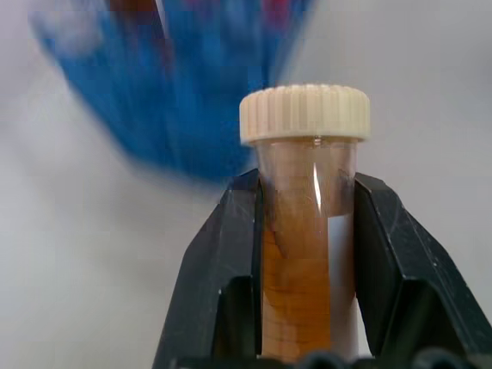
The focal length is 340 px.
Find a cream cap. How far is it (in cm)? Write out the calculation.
Pixel: (295, 110)
Opposite edges: (240, 115), (369, 111)
Apparent span = sqrt((369 - 240)^2 + (115 - 111)^2) = 129 px
True span: about 3.2 cm
Distance from the camera = focal length * true span / apparent span = 340 * 3.2 / 129 = 8.4 cm
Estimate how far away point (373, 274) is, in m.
0.071
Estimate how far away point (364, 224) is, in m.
0.078
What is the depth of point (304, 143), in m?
0.079
